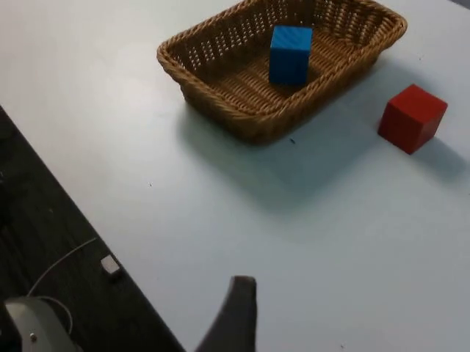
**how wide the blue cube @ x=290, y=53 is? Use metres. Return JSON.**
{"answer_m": 0.048}

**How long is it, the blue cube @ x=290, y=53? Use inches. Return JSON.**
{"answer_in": 3.0}

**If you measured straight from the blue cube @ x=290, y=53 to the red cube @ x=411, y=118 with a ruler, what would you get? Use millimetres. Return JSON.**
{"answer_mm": 168}

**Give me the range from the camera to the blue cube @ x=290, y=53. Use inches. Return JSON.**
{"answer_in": 22.2}

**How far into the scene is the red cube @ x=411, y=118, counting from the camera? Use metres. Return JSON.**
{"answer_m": 0.504}

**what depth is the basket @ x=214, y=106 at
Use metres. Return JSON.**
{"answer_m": 0.502}

